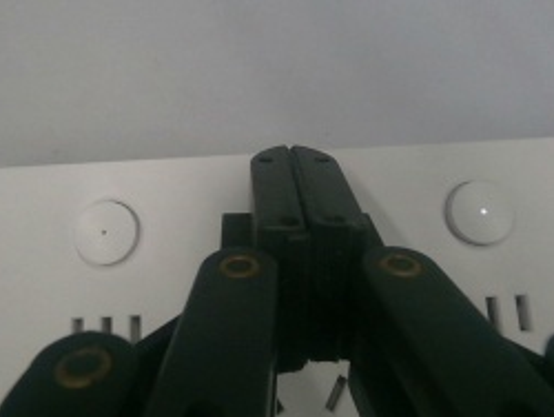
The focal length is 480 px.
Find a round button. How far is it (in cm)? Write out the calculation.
Location: (479, 211)
Edges: (446, 214), (513, 214)
Apparent span = 513 - 446 = 67 px
Actual span ≈ 1.5 cm
Depth = focal length × actual span / apparent span = 480 × 1.5 / 67 = 10.7 cm
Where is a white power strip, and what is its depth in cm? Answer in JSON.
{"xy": [58, 251], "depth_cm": 10.9}
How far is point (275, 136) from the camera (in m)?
0.145
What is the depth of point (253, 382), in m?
0.049
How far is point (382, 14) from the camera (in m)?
0.152
